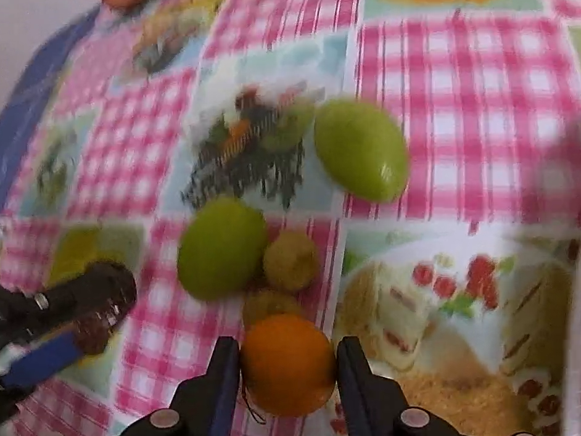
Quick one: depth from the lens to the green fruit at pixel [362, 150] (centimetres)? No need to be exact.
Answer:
15
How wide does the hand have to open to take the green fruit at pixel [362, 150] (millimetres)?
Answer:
39
